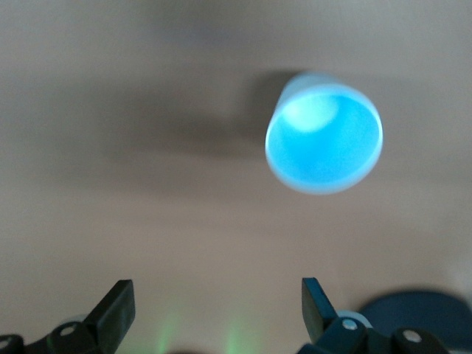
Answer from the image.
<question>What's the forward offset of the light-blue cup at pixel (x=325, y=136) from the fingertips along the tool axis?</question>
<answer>4.2 inches ahead.</answer>
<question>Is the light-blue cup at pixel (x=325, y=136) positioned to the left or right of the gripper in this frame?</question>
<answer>right</answer>
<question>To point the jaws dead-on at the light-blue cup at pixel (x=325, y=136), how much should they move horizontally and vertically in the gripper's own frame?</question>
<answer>It's 3.6 inches right and 3.4 inches up.</answer>
